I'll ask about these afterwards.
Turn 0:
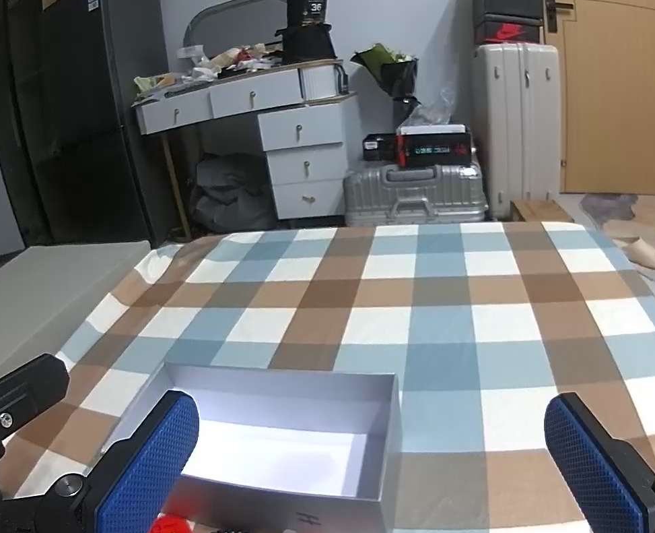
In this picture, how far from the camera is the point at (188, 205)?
2.02 m, roughly.
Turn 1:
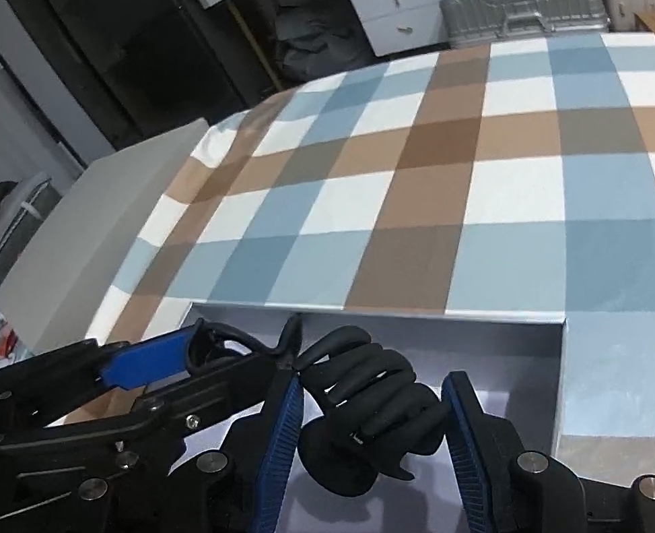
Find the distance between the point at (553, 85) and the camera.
0.30 m.
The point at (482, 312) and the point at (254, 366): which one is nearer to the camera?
Going with the point at (254, 366).
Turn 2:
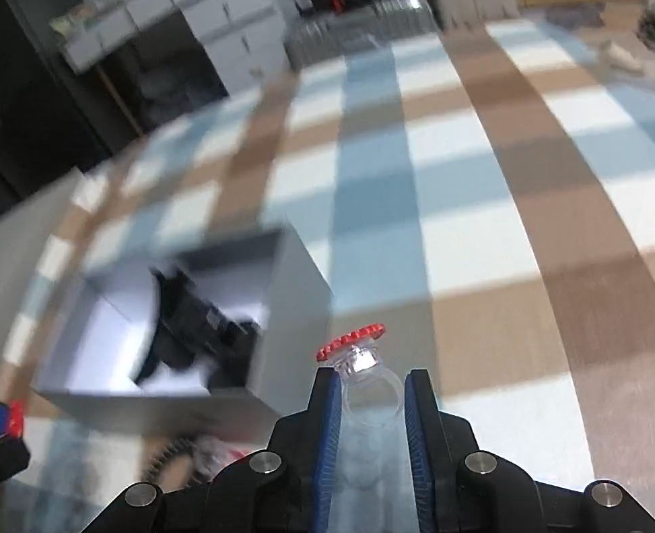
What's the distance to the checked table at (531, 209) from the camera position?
That's 0.24 m.
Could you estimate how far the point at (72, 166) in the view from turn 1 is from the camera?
That's 2.72 m.
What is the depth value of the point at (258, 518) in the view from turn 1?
Estimated at 0.07 m.
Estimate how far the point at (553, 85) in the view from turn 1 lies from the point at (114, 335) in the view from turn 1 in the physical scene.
About 0.46 m apart.
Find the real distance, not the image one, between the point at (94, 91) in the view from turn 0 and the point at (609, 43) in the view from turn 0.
Estimated: 2.44 m.
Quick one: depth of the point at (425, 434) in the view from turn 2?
Roughly 0.09 m from the viewpoint.
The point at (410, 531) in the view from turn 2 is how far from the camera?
Approximately 0.15 m.
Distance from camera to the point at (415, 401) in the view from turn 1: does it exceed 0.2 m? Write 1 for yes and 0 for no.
0
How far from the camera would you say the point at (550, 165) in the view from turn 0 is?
I'd say 1.34 m.
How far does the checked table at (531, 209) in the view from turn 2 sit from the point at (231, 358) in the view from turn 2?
It comes to 0.20 m.
